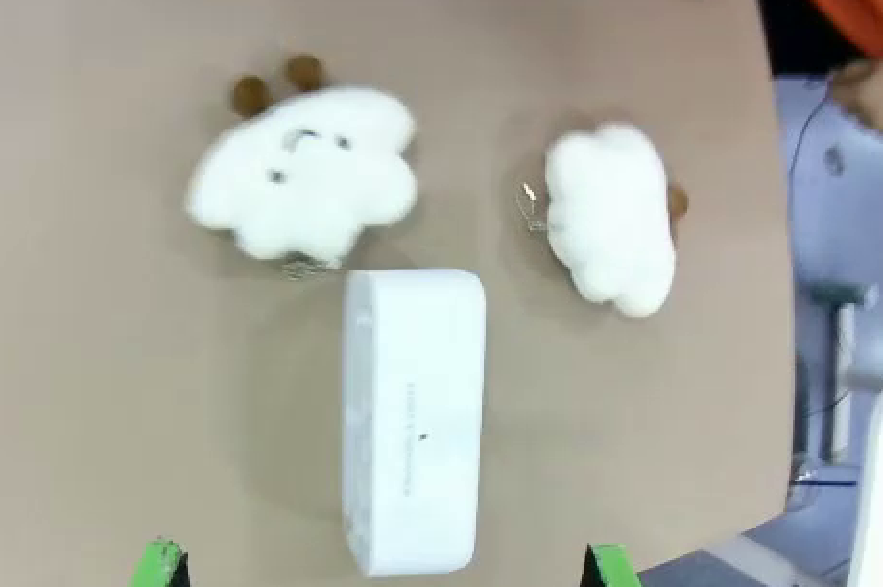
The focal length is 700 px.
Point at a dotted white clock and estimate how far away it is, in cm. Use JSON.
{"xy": [413, 417], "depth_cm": 28.2}
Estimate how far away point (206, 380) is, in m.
0.33
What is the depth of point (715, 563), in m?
1.57
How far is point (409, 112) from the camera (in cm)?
33.3
